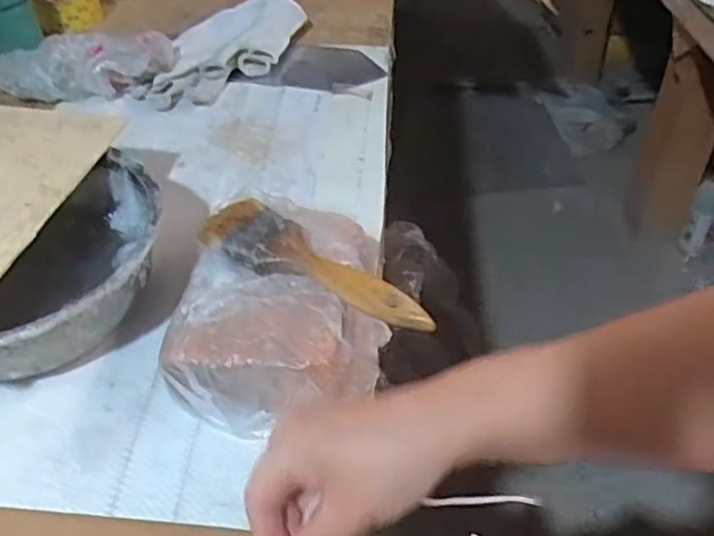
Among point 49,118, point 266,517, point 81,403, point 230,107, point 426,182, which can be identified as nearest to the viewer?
point 266,517

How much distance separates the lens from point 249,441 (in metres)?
0.420

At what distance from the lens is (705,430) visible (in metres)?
0.326

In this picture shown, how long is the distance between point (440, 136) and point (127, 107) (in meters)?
1.218

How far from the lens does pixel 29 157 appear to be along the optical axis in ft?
1.692

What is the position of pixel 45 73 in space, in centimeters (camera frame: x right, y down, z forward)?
(-34.8, -21.7, 72.7)

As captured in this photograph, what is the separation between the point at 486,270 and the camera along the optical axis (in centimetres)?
168.8

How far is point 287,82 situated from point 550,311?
3.479 ft

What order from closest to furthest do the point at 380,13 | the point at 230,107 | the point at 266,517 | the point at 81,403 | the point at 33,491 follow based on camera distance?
the point at 266,517 → the point at 33,491 → the point at 81,403 → the point at 230,107 → the point at 380,13

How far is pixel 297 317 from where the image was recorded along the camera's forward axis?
1.365 feet

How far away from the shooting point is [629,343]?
329 mm

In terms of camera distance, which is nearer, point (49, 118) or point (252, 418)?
point (252, 418)

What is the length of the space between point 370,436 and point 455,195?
4.877 feet

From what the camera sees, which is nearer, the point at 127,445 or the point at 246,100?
the point at 127,445

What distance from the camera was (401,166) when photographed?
1754 mm

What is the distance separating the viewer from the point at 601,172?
180.8cm

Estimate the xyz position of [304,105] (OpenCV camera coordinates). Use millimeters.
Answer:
(-58, -179, 736)

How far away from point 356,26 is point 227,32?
18.0 cm

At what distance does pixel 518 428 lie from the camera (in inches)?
12.79

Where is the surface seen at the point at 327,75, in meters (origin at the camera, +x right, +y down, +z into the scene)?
(-0.035, -0.226, 0.783)

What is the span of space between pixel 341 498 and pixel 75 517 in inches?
7.06

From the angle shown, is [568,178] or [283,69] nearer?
[283,69]

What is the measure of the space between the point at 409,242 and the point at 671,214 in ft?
1.905
